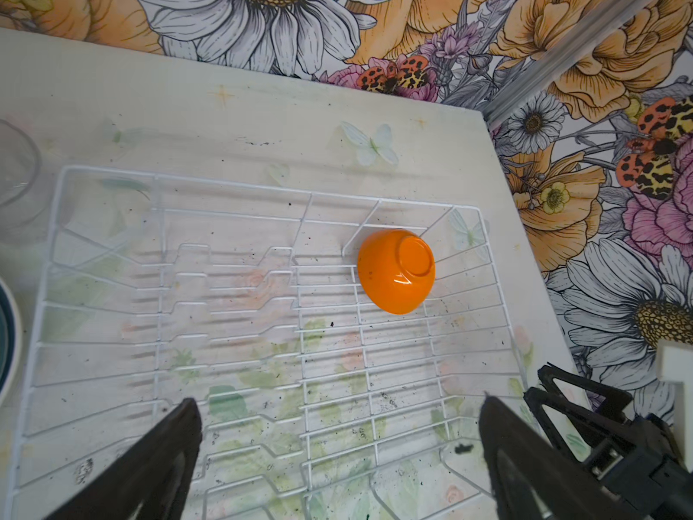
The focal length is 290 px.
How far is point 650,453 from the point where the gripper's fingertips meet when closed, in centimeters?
28.1

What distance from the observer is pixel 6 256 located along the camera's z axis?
0.28 meters

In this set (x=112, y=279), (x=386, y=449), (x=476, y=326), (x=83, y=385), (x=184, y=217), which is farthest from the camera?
(x=476, y=326)

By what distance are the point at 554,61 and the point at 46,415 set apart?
3.032ft

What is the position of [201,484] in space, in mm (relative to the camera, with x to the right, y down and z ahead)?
(-143, 207, 293)

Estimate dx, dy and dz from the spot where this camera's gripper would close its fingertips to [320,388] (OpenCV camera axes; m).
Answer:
(-0.031, 0.099, 0.270)

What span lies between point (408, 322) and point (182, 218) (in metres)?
0.34

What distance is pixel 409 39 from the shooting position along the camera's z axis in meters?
0.49

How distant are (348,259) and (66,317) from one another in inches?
12.58

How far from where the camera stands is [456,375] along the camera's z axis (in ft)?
1.49

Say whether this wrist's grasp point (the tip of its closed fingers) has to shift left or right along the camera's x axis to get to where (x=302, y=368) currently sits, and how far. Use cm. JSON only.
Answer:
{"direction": "left", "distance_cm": 5.0}

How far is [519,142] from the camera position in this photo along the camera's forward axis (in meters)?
0.69

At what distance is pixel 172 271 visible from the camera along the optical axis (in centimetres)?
33.2

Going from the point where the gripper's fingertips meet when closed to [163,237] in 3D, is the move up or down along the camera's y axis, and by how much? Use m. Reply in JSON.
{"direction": "up", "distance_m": 0.073}

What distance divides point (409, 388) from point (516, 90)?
0.66m

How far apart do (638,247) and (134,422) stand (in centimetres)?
78.9

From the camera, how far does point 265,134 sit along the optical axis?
43.3 centimetres

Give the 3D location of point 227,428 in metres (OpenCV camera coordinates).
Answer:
(-0.127, 0.167, 0.314)

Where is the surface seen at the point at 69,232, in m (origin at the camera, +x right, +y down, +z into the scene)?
(-0.285, -0.026, 0.294)

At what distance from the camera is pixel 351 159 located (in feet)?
1.60

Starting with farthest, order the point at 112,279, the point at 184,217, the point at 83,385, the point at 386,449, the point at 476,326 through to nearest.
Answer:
the point at 476,326 → the point at 386,449 → the point at 184,217 → the point at 112,279 → the point at 83,385

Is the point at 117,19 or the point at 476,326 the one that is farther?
the point at 476,326

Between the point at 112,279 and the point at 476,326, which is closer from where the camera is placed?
the point at 112,279

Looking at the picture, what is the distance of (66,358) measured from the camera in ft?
0.90

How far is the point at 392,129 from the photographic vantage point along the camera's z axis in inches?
21.65

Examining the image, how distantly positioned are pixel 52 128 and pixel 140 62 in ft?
0.46

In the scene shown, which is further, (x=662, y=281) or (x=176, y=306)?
(x=662, y=281)
